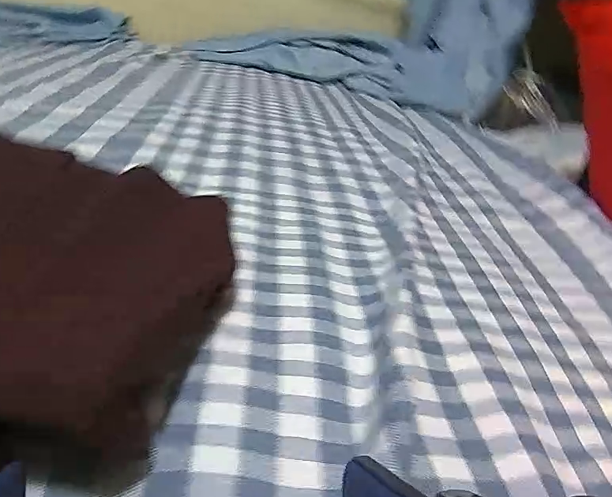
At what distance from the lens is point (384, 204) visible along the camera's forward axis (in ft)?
1.654

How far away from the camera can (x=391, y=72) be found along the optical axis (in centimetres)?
114.7

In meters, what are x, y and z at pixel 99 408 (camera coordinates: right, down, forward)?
(-0.058, 0.045, 0.156)

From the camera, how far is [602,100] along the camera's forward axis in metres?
0.538

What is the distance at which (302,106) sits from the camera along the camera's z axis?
2.849 feet

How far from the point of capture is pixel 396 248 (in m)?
0.402

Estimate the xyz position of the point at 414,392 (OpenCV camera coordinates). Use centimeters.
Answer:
(5.1, 6.4, 26.0)

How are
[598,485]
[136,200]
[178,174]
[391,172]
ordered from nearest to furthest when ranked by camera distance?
[598,485]
[136,200]
[178,174]
[391,172]

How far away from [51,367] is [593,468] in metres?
0.234

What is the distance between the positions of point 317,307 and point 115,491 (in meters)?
0.164

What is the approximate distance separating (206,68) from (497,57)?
1.831 ft

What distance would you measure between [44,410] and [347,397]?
133mm

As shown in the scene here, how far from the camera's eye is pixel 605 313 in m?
0.395

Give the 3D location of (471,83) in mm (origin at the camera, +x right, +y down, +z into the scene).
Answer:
(331, -323, 1091)

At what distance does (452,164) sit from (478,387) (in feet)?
1.500

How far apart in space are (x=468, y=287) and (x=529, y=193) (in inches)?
11.61

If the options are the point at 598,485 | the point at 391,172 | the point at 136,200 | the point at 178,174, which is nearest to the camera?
the point at 598,485

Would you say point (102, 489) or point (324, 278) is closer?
point (102, 489)

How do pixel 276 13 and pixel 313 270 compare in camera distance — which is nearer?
pixel 313 270

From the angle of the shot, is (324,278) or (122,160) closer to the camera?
(324,278)

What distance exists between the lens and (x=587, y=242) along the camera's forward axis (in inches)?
19.56

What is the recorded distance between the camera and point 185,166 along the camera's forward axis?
490 mm

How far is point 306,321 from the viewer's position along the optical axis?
0.969 ft
